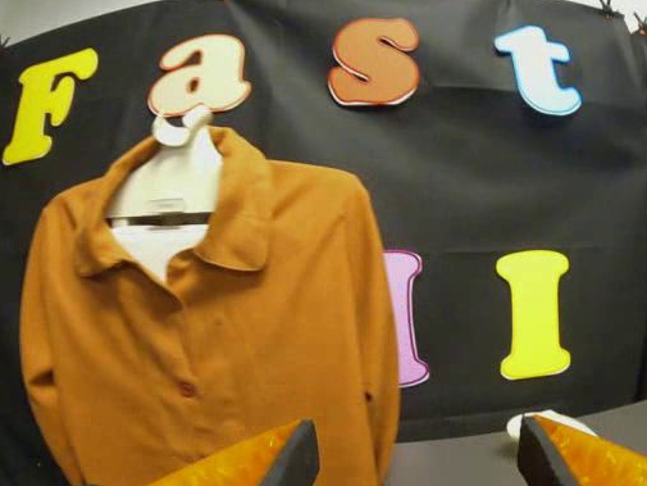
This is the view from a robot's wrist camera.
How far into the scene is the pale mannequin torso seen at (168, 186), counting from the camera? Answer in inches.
Roughly 16.9 in.
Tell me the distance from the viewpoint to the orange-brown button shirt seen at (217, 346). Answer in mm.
I'd say 391 mm.
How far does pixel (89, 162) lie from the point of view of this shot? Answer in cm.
Somewhere near 81.7 cm.
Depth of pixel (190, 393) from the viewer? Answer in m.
Close to 0.385 m.
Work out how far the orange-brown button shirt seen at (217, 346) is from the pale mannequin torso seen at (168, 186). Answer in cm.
About 19.5 cm, straight-line.
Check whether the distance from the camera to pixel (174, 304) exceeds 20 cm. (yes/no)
Yes
